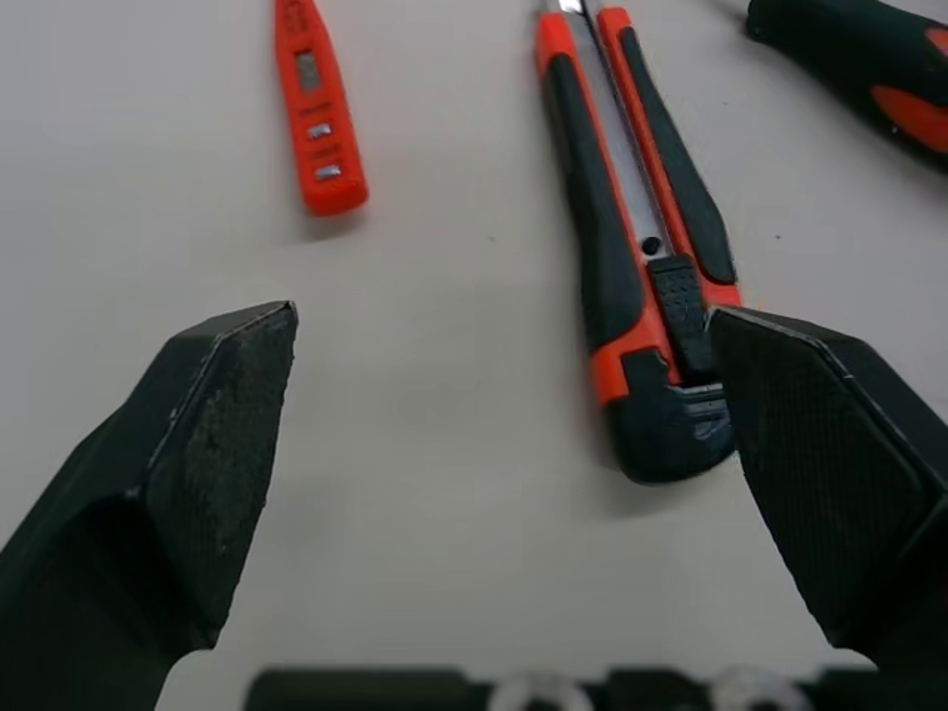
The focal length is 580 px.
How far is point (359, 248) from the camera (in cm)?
17.2
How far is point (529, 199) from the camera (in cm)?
17.9
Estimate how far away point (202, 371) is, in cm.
6.6
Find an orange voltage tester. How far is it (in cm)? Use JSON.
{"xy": [334, 185], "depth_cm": 17.2}
